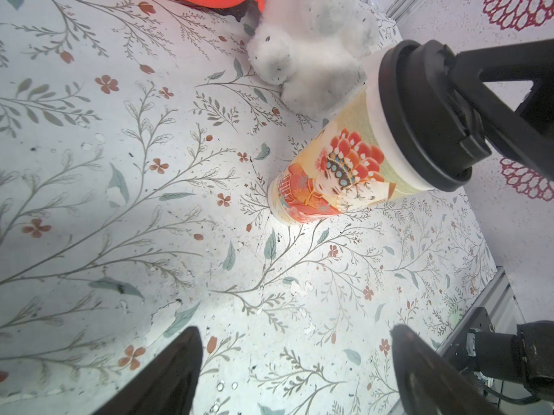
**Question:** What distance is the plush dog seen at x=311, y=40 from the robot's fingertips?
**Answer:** approx 10.4 inches

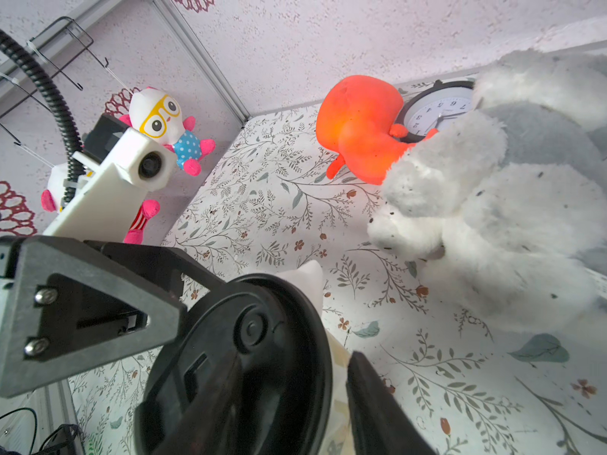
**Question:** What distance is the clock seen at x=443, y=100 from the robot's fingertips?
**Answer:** approx 15.0 inches

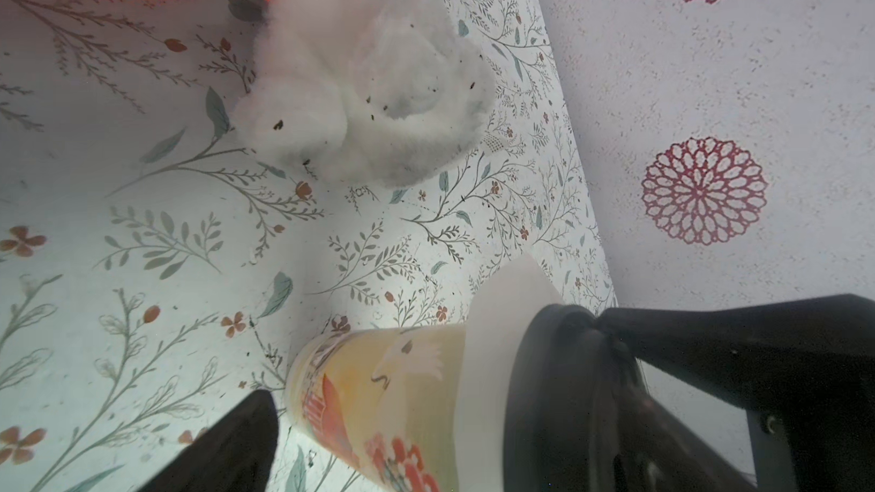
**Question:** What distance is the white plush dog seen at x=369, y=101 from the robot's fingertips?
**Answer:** approx 5.1 inches

